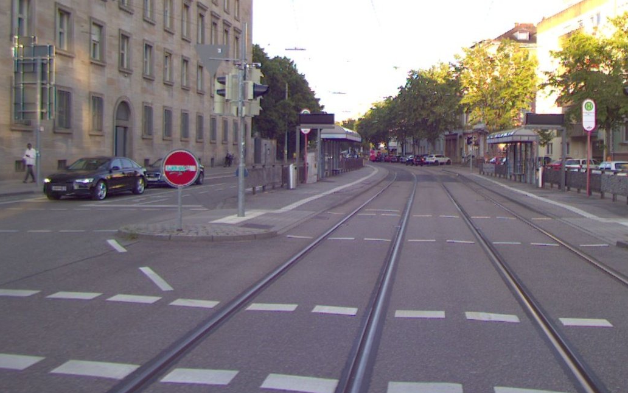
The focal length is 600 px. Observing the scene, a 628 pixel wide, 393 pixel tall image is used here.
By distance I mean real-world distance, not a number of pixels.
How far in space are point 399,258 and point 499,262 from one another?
143 cm

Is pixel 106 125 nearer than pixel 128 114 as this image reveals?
Yes

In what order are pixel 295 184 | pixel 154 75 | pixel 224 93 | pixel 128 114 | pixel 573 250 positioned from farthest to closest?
1. pixel 154 75
2. pixel 128 114
3. pixel 295 184
4. pixel 224 93
5. pixel 573 250

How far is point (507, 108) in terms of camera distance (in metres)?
62.8

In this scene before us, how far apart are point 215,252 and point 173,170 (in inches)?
93.1

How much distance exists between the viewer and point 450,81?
6482 cm

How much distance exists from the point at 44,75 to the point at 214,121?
1185 inches

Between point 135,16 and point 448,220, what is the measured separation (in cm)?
3389

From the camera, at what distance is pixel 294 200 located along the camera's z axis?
17.9 m

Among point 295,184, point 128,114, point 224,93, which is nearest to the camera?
point 224,93

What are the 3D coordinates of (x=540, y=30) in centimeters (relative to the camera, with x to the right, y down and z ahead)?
(2445, -1711, 6190)

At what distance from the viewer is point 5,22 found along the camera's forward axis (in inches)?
1142

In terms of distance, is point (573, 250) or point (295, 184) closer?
point (573, 250)

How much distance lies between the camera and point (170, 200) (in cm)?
1882

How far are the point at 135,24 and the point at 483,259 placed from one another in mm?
37793

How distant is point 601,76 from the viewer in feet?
138

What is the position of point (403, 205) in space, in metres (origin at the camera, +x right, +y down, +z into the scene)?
(2.74, 0.25, 18.08)

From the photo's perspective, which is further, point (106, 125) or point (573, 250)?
point (106, 125)

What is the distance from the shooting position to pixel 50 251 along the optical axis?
360 inches

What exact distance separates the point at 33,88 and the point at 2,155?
4.12 metres

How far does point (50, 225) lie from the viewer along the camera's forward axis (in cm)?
1246

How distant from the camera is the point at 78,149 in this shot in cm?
3546

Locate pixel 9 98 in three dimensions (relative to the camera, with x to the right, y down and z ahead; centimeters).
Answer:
(-1438, -452, 2947)
